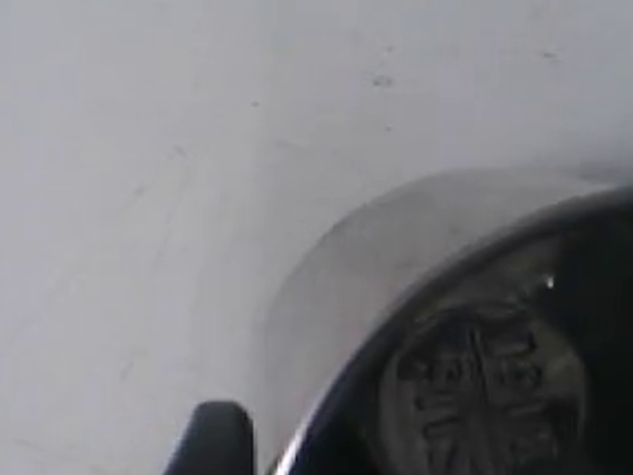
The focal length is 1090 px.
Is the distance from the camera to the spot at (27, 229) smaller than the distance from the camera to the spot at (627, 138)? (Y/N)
Y
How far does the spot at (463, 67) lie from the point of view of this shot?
8.2 inches
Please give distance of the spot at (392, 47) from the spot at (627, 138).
2.1 inches
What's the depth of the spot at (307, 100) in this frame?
7.8 inches
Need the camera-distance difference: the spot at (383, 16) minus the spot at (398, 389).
1.2 inches
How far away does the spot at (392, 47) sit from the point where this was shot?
8.0 inches
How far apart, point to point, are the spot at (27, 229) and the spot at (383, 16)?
3.0 inches
